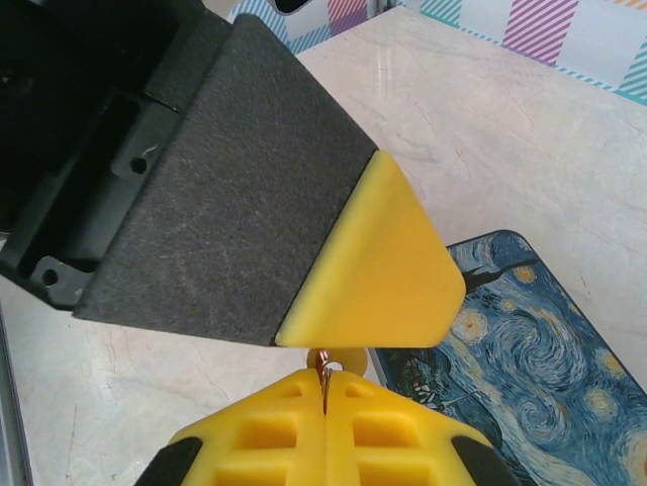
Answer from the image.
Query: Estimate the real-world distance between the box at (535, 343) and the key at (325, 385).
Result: 20.3 centimetres.
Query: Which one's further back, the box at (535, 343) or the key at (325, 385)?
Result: The box.
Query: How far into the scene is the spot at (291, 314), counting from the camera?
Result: 6.5 centimetres.
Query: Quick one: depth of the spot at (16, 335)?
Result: 38.3 centimetres.
